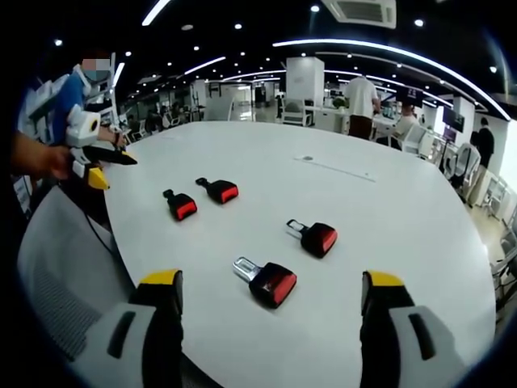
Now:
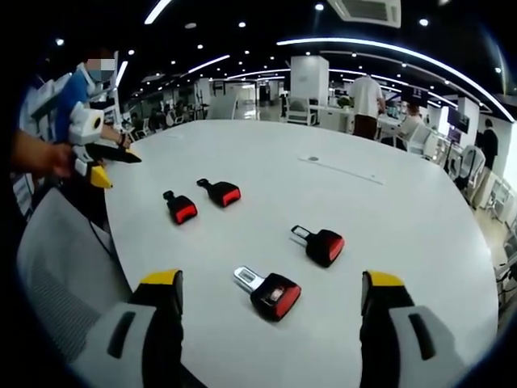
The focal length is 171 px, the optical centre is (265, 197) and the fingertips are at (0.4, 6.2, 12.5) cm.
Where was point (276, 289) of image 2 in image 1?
[273, 278]
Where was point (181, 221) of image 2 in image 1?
[181, 218]
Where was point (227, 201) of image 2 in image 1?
[225, 198]
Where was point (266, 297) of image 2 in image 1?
[264, 285]
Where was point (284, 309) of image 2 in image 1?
[282, 295]
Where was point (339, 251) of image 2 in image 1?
[332, 243]
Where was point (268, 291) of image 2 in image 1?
[266, 279]
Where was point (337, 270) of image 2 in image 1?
[331, 260]
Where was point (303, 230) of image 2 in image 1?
[298, 224]
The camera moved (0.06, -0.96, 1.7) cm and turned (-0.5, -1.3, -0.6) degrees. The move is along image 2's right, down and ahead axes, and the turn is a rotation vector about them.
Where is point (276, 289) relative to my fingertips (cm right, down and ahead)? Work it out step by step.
Match in image 1: (273, 278)
Lens distortion: too large to triangulate
Estimated depth ≈ 17.6 cm
Right of the camera ≈ 1.3 cm
Down from the camera ≈ 10.5 cm
From the fingertips = (right, down, depth) − fingertips = (1.3, 10.5, 17.6) − (0.4, 6.2, 12.5) = (0.9, 4.3, 5.1) cm
Is that point where the fingertips would close? no
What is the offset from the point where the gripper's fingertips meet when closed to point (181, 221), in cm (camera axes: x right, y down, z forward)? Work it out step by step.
Match in image 1: (181, 218)
Lens distortion: small
Without the rotation = (181, 218) rotated by (0.5, 1.3, 0.6) degrees = (186, 215)
Parallax in y = 215 − 221 = -6 px, too small to triangulate
Estimated depth ≈ 30.6 cm
Right of the camera ≈ -16.6 cm
Down from the camera ≈ 4.7 cm
From the fingertips = (right, down, depth) − fingertips = (-16.6, 4.7, 30.6) − (0.4, 6.2, 12.5) = (-17.0, -1.5, 18.1) cm
Is that point where the fingertips would close? no
